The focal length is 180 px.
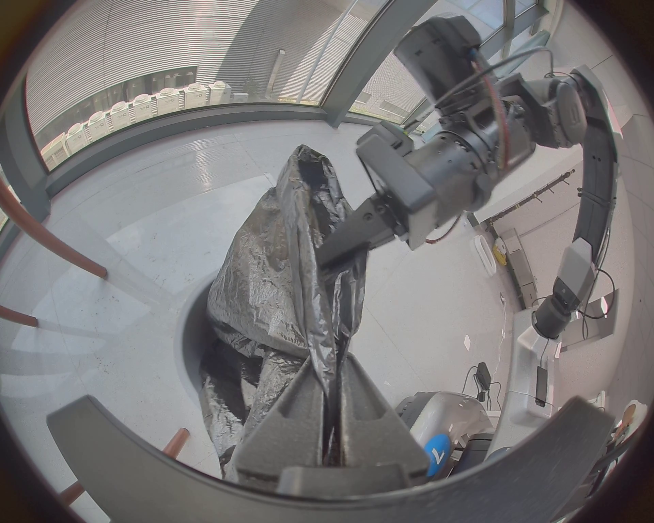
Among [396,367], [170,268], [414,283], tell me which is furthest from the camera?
[414,283]

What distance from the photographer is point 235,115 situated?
0.569 m

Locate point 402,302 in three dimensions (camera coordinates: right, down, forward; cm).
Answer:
(30.7, 16.1, 67.6)

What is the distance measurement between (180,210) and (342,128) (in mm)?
1068

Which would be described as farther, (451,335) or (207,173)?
(451,335)

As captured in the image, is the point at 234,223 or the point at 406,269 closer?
the point at 234,223

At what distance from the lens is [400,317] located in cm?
64.3

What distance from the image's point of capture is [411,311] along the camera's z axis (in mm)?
685

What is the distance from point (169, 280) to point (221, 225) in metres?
0.202

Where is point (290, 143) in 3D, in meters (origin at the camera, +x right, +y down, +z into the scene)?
(-0.162, -0.537, 0.701)

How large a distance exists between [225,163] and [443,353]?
1.205m

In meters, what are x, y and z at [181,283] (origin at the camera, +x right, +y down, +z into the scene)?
(-0.346, 0.052, 0.353)

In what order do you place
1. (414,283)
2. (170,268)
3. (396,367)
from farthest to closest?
(414,283) > (396,367) > (170,268)

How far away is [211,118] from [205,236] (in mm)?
528

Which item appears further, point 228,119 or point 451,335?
point 451,335

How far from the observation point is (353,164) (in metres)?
0.864

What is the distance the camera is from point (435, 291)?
817 millimetres

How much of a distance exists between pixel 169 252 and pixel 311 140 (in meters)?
0.786

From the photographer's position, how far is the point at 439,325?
741 millimetres

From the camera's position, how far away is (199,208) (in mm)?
431

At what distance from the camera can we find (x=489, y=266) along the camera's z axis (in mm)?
1416

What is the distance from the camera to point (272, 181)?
583 millimetres

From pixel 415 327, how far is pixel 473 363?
26.15 inches
